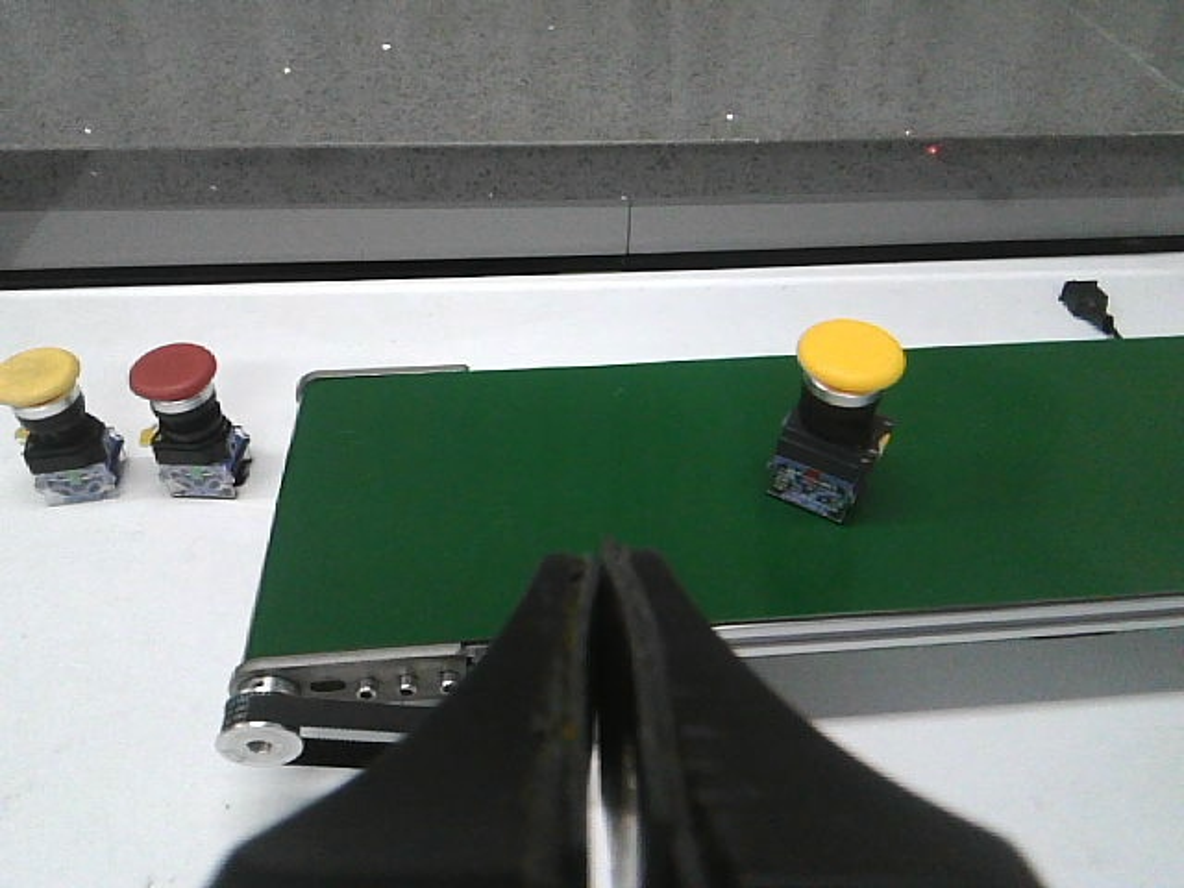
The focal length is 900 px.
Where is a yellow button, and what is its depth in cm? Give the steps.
Pixel: (848, 356)
Opposite edges: (798, 356), (903, 356)
Apparent span = 903 − 798 = 105 px
Real span ≈ 3.7 cm
Distance from the camera = focal length × real span / apparent span = 900 × 3.7 / 105 = 31.7 cm
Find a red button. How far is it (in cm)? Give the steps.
Pixel: (174, 370)
Opposite edges: (130, 371), (215, 371)
Apparent span = 215 − 130 = 85 px
Real span ≈ 3.7 cm
Distance from the camera = focal length × real span / apparent span = 900 × 3.7 / 85 = 39.2 cm
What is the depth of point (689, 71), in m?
0.630
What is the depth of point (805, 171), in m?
0.571
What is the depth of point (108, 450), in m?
0.455
